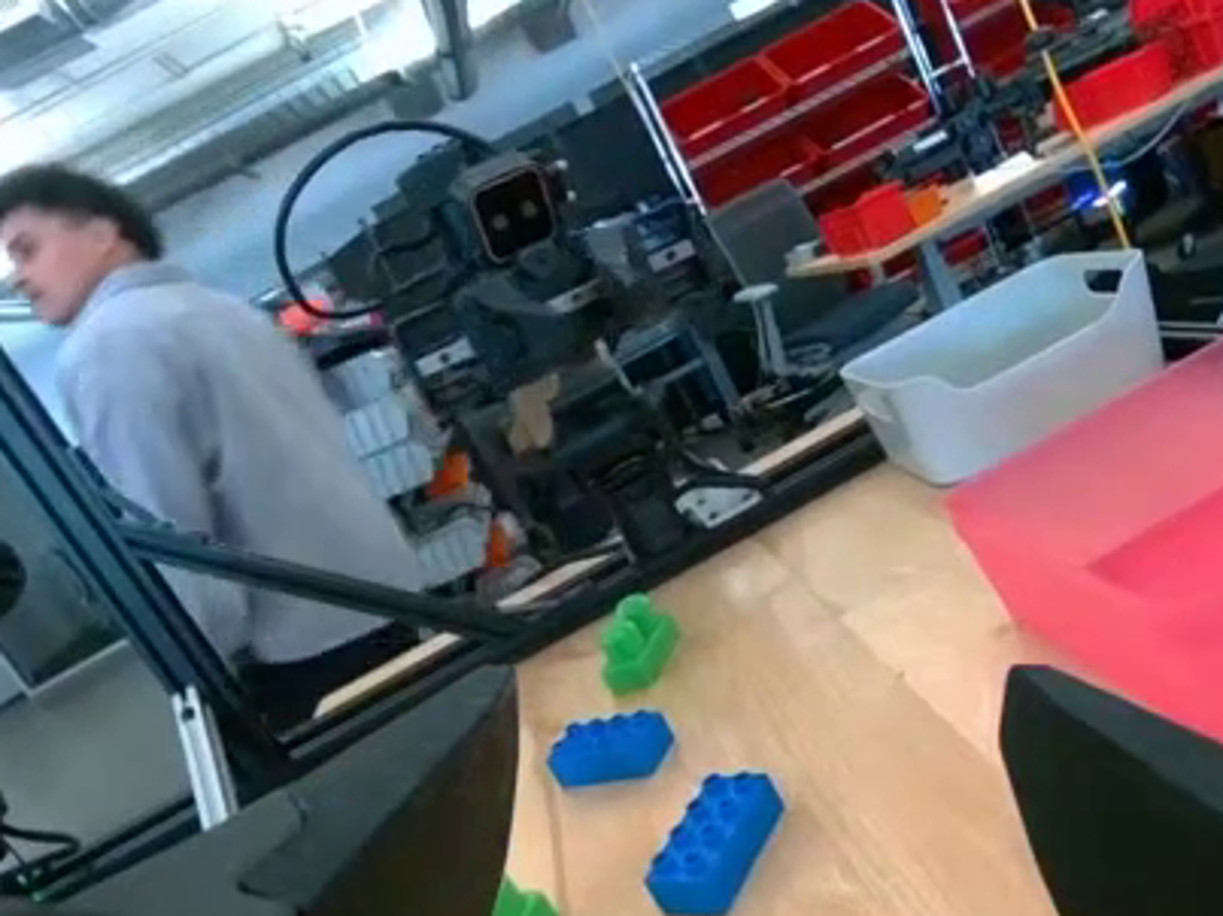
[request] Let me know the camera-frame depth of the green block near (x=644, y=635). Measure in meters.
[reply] 0.609
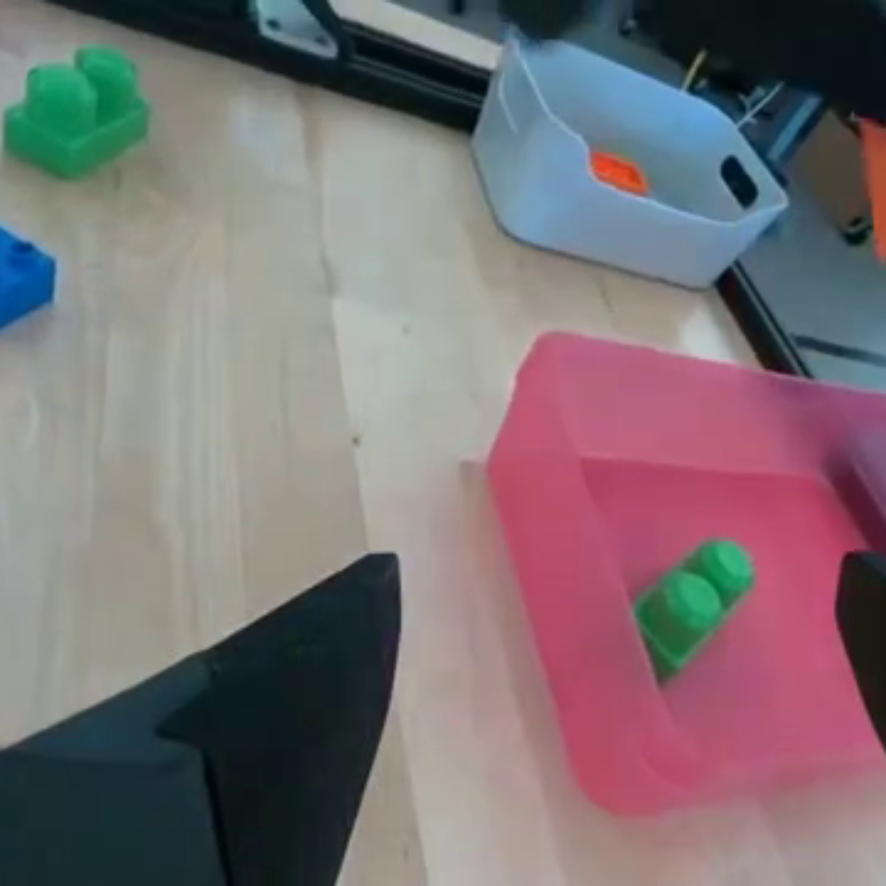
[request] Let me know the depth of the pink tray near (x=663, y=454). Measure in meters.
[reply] 0.399
